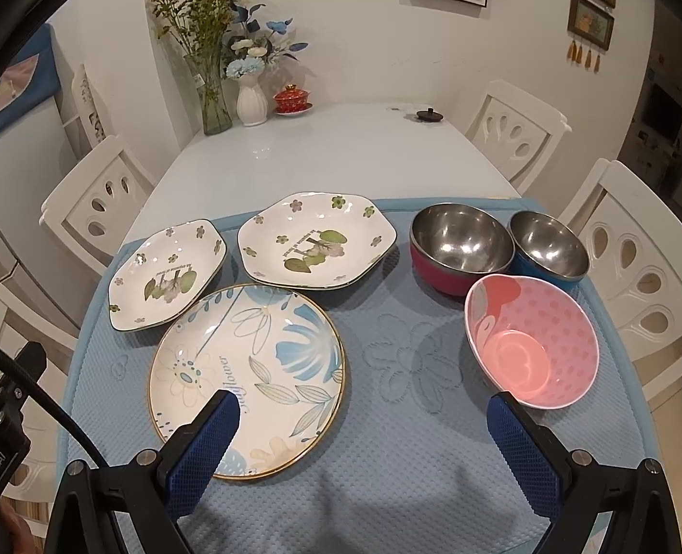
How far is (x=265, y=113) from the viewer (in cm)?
75.6

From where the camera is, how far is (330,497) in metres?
0.192

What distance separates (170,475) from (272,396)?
0.204 meters

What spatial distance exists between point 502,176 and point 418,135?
0.760 feet

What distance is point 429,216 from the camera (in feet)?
1.085

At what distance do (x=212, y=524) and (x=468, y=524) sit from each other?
0.714 feet

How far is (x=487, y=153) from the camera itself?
0.705 meters

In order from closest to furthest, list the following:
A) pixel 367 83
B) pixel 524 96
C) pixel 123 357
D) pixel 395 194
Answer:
pixel 123 357 → pixel 395 194 → pixel 524 96 → pixel 367 83

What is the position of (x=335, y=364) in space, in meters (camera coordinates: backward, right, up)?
(-0.251, -0.005, -0.075)

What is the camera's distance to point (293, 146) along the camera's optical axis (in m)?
0.626

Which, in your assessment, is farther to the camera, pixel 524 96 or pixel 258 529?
pixel 524 96

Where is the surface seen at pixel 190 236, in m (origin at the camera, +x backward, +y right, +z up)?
(-0.389, -0.216, 0.063)

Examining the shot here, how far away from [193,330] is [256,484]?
6.73 inches

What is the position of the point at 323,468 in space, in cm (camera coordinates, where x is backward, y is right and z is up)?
(-21.0, -1.6, -15.6)

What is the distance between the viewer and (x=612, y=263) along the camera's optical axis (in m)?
0.337

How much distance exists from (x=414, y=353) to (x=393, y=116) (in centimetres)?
71.6

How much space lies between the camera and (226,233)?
0.409m

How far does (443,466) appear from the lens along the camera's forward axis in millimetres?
202

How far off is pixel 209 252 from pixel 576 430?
1.553 ft

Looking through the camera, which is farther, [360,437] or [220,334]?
[220,334]

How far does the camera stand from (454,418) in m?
0.230

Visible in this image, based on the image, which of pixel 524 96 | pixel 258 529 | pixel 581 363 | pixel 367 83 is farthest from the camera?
pixel 367 83
